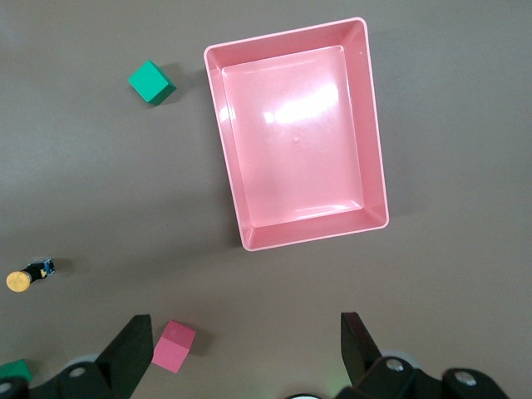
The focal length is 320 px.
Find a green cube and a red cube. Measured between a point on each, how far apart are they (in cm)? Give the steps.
Green cube: at (150, 82), depth ≈ 52.6 cm
Red cube: at (172, 346), depth ≈ 60.8 cm
Offset in the image plane ≈ 47.1 cm
Depth offset = 60.8 − 52.6 = 8.2 cm
Distance = √(offset in the image plane² + depth offset²) = √(47.1² + 8.2²) = 47.8 cm
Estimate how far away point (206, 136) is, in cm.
59.0
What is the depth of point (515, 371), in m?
0.69
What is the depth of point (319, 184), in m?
0.61
